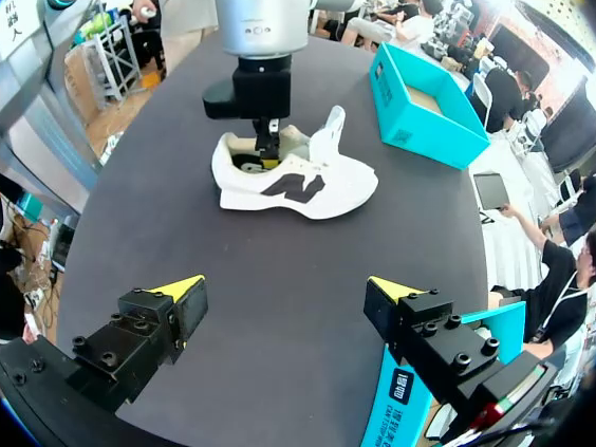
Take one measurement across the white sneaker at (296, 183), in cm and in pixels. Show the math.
True span ≈ 14.0 cm
Endpoints: (283, 131), (304, 215)
Apparent span = √((304 − 283)² + (215 − 131)²) = 87 px
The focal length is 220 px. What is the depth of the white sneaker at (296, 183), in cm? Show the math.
Depth = focal length × true span ÷ apparent span = 220 × 14.0 ÷ 87 = 35.4 cm
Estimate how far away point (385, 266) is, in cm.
36.7
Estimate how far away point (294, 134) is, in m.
0.33
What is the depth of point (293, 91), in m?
0.55
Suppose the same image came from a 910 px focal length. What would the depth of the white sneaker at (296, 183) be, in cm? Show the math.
Depth = focal length × true span ÷ apparent span = 910 × 14.0 ÷ 87 = 146.4 cm
